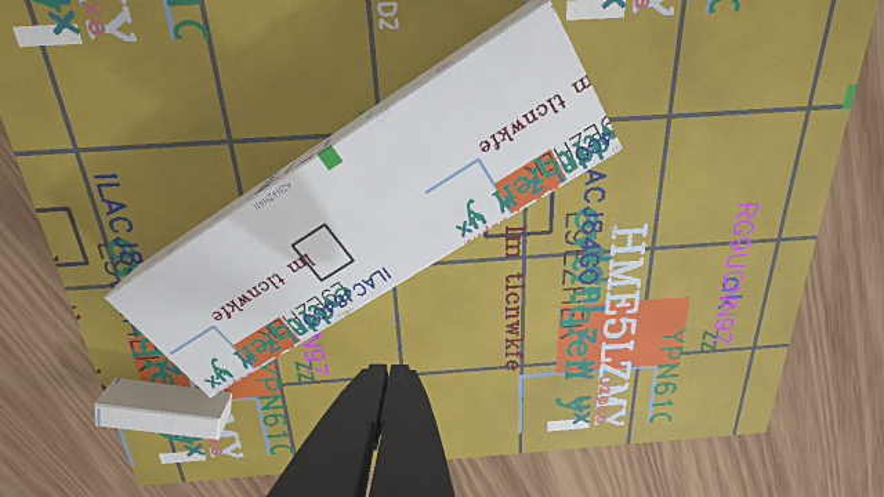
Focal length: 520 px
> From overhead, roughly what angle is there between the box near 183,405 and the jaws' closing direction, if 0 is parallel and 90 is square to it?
12 deg
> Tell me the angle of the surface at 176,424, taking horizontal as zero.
0 deg
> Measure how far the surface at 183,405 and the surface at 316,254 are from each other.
108 mm
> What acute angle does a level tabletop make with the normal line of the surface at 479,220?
90 deg
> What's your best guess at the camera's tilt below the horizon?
66 deg
